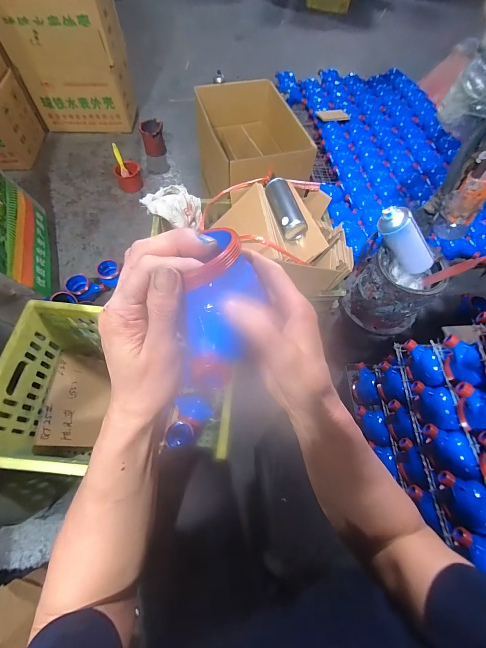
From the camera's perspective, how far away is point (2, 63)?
3.597 ft

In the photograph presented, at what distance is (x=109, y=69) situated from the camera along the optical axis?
1.182 m

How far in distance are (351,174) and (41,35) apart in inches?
50.02

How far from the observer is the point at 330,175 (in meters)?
1.203

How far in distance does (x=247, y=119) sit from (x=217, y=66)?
114.8 centimetres

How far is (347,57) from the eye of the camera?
186.5 centimetres

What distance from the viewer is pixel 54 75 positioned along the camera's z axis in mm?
1197

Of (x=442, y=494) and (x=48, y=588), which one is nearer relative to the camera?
(x=48, y=588)

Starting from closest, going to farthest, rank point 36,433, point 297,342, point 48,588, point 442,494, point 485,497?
point 297,342
point 48,588
point 485,497
point 442,494
point 36,433

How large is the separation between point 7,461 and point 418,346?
32.96 inches

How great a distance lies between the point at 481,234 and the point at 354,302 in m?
0.605

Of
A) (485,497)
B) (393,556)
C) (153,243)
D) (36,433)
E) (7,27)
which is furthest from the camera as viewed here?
(7,27)

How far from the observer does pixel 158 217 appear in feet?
2.640

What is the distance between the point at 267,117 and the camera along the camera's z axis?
3.359ft

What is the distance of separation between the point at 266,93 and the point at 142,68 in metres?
1.124

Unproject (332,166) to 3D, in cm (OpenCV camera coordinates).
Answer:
(36.9, -64.7, 118.9)

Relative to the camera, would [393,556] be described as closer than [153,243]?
No

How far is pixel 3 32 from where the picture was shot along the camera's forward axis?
1058 mm

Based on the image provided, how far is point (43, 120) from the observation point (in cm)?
132.3

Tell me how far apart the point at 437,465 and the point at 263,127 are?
113.8 centimetres

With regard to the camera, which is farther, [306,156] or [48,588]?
[306,156]

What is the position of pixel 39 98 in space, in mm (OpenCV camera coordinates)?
(-883, -981, 1256)

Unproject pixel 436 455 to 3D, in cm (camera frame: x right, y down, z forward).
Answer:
(36.6, 24.8, 54.7)
